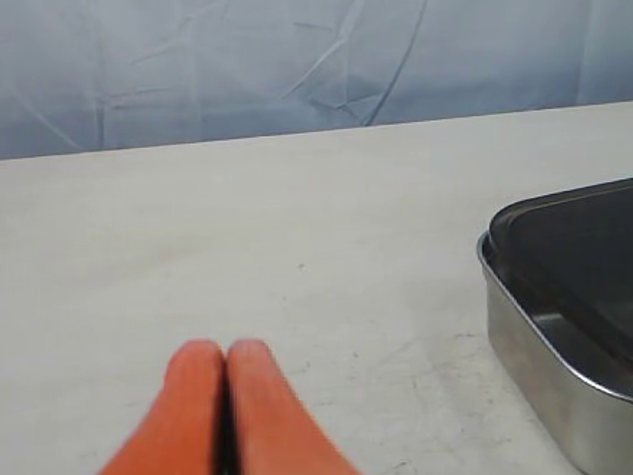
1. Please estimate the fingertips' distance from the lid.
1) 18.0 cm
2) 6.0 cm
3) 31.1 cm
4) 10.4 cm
3)
